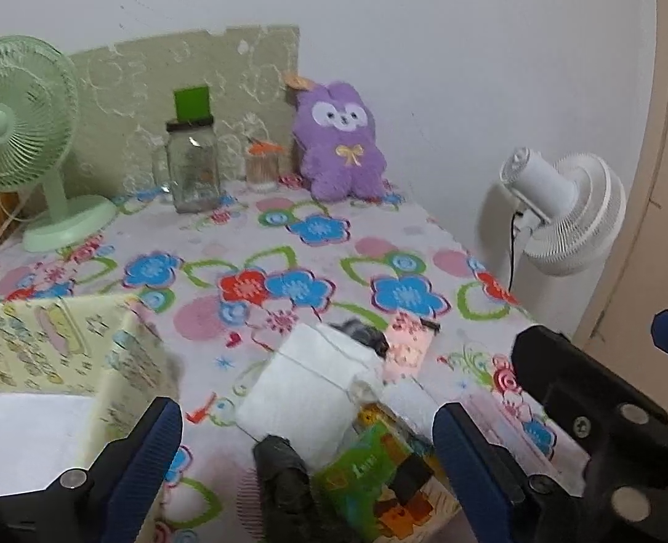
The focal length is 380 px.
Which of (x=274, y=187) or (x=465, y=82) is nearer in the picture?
(x=274, y=187)

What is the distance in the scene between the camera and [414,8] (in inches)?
22.77

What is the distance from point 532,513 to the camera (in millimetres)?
61

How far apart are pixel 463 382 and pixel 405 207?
0.349 metres

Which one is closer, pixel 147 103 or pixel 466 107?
pixel 147 103

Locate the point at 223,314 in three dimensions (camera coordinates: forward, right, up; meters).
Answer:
(0.343, -0.103, -0.040)

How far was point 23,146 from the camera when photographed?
1.091 ft

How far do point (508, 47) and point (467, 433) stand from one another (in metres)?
0.852

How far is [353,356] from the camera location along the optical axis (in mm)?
228

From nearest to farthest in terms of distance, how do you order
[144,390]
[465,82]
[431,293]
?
[144,390], [431,293], [465,82]

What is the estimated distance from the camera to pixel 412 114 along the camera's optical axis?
697 mm

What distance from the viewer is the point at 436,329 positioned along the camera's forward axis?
0.330 m

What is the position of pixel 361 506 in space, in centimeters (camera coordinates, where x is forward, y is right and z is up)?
(17.7, 1.7, -12.7)

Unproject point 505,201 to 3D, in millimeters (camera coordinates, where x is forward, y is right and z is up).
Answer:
(870, 429, 181)

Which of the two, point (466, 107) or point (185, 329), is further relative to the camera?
point (466, 107)

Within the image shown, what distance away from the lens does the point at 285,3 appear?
1.723 ft

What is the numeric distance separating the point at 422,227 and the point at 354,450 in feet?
1.249

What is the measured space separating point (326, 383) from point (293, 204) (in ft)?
1.268

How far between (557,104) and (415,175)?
0.445 m

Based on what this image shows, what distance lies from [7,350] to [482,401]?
0.359 meters

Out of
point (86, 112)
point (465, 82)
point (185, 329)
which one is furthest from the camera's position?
point (465, 82)

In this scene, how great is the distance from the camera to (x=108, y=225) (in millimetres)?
508

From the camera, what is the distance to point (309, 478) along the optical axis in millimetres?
199
